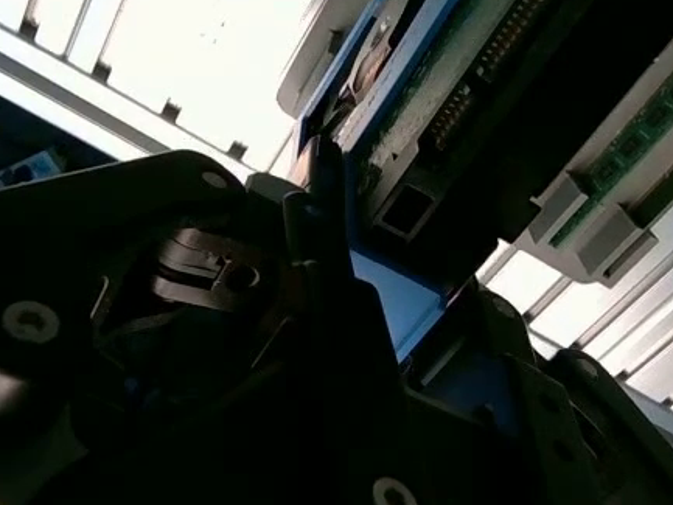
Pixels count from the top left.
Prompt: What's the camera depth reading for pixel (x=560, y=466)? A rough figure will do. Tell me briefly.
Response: Maybe 83 mm.

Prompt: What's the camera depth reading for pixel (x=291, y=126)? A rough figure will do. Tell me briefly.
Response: Maybe 323 mm.

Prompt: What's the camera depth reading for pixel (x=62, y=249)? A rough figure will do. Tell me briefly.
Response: Maybe 81 mm.

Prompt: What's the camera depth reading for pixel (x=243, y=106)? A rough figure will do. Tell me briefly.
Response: Maybe 318 mm.

